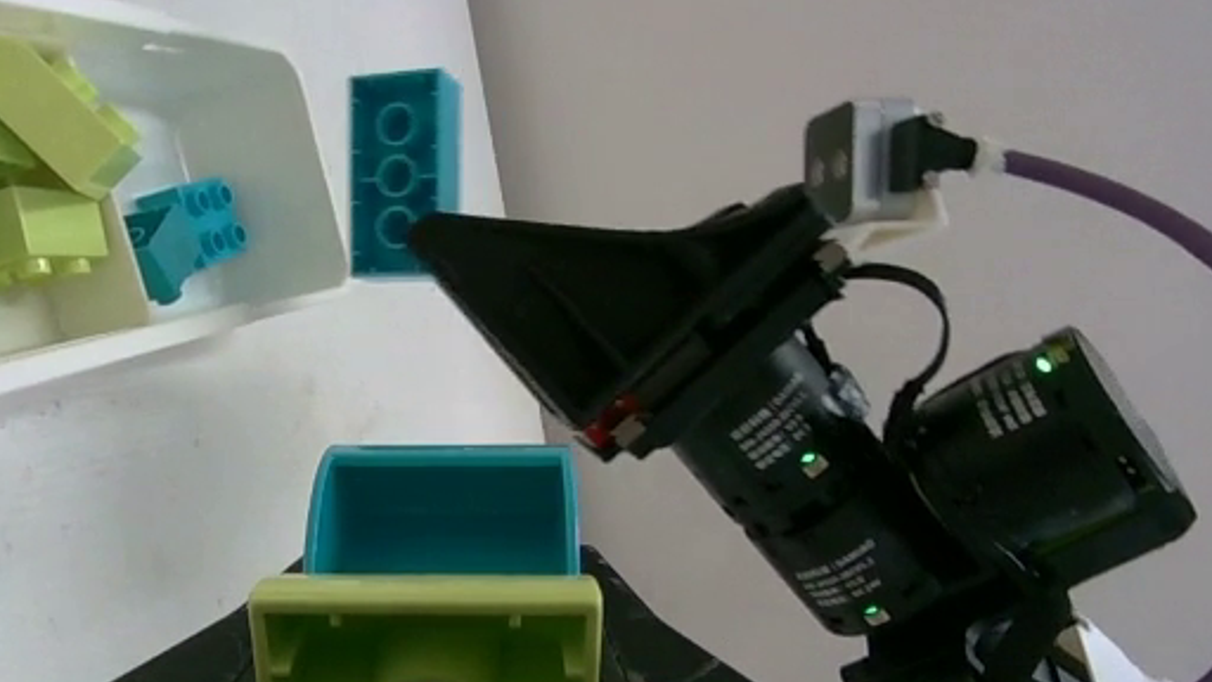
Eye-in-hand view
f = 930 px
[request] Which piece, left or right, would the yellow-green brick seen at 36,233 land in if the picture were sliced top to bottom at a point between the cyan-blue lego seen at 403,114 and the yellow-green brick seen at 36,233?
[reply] Left
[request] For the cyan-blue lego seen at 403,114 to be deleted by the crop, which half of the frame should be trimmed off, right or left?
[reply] Left
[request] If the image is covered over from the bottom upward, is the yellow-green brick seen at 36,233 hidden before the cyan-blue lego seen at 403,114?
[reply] Yes
